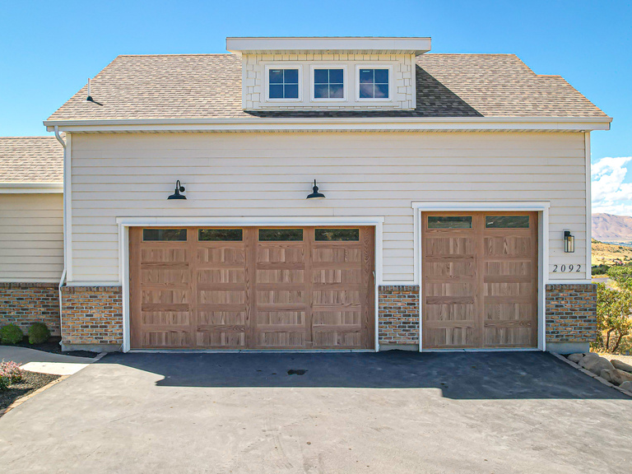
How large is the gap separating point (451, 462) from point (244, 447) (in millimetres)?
2004

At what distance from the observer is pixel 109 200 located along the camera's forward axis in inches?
282

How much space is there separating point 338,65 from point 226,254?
4.05 meters

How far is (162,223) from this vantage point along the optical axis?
7.15 metres

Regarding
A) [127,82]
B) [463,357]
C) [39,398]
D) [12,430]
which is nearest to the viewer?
[12,430]

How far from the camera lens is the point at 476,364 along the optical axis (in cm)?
643

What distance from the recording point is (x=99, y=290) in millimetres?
7146

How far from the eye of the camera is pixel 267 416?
4665mm

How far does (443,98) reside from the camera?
755 cm

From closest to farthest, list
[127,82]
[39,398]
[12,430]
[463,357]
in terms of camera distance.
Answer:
[12,430] → [39,398] → [463,357] → [127,82]

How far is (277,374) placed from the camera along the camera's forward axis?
19.9 ft

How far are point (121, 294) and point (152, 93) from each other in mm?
3932

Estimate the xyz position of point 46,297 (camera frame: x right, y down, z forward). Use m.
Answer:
(-5.54, 1.25, 8.34)

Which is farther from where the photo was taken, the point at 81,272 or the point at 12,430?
the point at 81,272

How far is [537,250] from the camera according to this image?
23.2ft

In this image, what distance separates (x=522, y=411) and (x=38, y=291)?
29.6 feet

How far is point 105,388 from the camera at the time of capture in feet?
18.5

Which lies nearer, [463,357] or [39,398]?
[39,398]

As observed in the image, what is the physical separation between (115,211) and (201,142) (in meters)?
1.95

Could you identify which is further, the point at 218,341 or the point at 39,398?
the point at 218,341

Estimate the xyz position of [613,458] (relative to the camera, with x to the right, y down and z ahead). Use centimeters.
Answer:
(287, 214, 378)

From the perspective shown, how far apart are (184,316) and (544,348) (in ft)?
21.2

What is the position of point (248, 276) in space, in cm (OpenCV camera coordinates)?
(-120, 70, 719)
